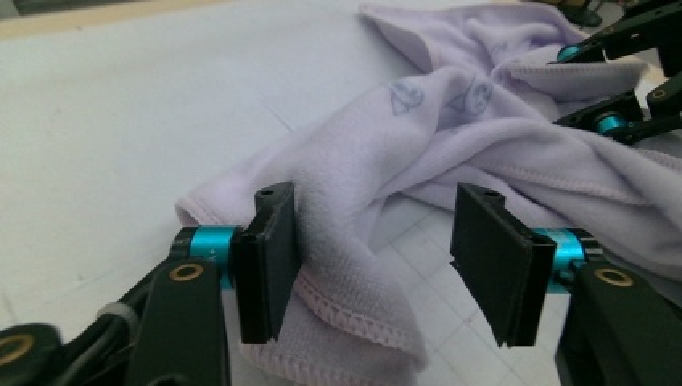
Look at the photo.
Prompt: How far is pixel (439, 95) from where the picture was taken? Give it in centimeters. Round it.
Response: 17 centimetres

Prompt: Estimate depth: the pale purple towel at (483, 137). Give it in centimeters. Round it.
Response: 17 centimetres

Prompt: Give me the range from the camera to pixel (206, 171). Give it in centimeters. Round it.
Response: 18 centimetres

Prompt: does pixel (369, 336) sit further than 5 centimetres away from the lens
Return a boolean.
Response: true

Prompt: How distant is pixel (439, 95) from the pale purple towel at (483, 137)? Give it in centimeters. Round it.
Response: 3 centimetres

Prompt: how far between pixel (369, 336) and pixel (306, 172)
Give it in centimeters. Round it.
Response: 5 centimetres

